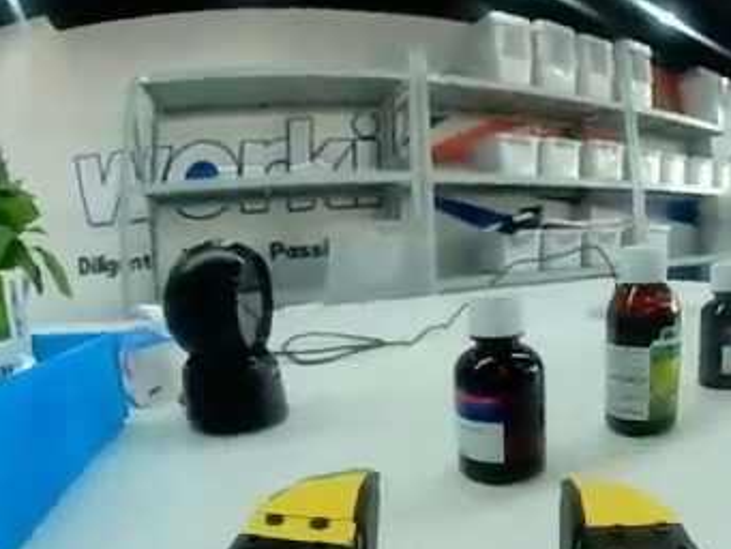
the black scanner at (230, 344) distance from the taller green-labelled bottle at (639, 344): 0.3 meters
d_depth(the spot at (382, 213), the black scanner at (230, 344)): 2.2 meters
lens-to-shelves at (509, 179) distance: 2.1 meters
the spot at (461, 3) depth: 2.5 meters
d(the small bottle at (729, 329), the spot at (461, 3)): 2.9 meters
